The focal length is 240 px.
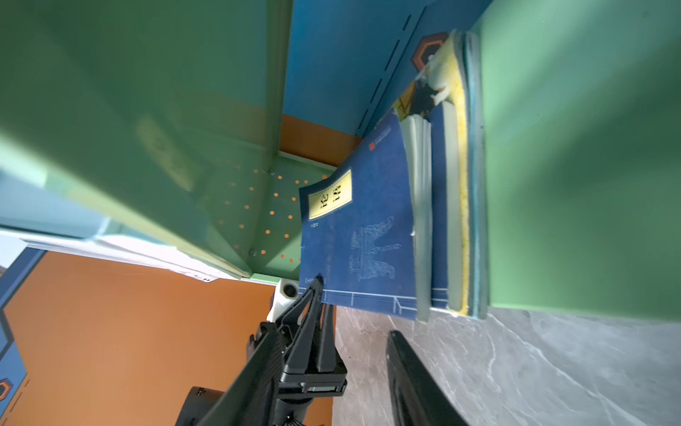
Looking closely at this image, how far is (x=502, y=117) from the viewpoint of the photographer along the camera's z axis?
0.459ft

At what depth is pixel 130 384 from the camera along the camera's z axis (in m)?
0.619

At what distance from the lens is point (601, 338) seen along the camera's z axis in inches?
6.85

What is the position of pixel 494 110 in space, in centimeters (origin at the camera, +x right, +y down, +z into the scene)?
(9.9, -5.5, 14.6)

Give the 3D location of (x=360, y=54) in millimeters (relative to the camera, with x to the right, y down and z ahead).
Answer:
(33, -172, 289)

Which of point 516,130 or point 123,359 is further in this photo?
point 123,359

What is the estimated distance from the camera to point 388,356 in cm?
9.4

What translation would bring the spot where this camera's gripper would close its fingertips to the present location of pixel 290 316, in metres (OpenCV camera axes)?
(-0.045, 0.062, 0.166)

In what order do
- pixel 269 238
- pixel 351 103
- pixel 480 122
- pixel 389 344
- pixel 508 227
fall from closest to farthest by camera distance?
pixel 389 344 → pixel 508 227 → pixel 480 122 → pixel 351 103 → pixel 269 238

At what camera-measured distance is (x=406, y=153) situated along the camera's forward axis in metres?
0.162

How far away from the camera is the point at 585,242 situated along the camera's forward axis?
0.092m

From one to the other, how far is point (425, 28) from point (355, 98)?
109 mm

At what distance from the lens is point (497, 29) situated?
0.156 metres

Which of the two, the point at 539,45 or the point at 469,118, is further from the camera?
the point at 469,118

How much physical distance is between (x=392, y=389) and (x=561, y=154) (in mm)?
117

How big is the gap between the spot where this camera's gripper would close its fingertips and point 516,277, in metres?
0.093

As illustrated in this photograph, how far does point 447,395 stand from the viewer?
29.3 centimetres

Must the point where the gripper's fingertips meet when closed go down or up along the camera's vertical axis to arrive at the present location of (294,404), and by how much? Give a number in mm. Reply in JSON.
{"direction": "down", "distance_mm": 129}

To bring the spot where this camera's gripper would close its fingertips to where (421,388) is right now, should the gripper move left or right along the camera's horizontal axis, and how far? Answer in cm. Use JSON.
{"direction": "right", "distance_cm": 2.5}

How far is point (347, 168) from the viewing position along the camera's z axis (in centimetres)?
24.1

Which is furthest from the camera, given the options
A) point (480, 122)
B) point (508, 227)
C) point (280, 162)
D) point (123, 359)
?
point (123, 359)

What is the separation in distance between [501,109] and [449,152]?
0.115 ft

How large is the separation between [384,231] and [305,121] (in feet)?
0.831

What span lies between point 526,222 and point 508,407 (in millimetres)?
216

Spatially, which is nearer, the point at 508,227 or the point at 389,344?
the point at 389,344

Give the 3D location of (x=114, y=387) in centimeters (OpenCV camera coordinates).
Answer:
(-55.7, 43.3, 60.9)

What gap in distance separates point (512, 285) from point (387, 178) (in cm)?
9.6
